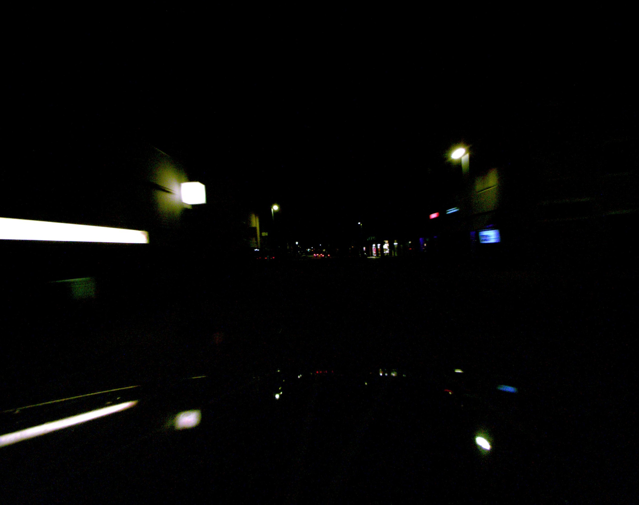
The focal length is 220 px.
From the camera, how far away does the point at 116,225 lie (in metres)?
6.30

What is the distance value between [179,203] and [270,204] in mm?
22368

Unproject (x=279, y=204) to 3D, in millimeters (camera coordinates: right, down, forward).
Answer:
(-8615, -10458, 46472)

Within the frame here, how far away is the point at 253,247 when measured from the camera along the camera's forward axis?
1955 centimetres

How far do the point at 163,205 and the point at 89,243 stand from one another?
3095mm

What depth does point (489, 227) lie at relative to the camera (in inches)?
481

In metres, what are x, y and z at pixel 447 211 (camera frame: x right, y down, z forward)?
(8.85, -3.02, 15.66)

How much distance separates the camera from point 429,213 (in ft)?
61.5

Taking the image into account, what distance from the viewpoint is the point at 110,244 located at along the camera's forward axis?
19.8 feet

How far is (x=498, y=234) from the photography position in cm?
1131

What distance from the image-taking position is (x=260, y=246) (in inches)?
897

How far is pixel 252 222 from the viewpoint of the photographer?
19.7 meters

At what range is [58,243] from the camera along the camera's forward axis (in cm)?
484

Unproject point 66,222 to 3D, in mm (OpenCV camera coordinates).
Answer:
(-2275, -292, 2007)

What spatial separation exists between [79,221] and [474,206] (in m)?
15.8
